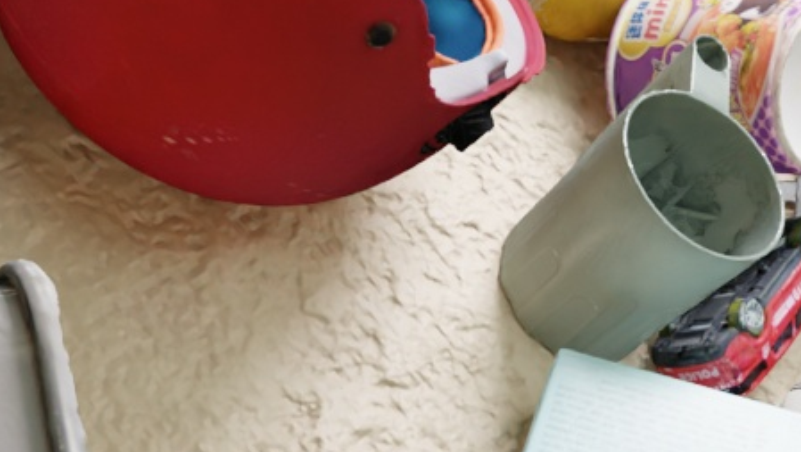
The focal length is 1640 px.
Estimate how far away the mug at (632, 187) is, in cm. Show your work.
Edge pixels: (536, 341), (747, 129)
True span ≈ 13.2 cm
Span in pixels = √((747 − 536)² + (341 − 129)²) = 299 px
Distance from the camera = focal length × true span / span in pixels = 1640 × 13.2 / 299 = 72.4 cm
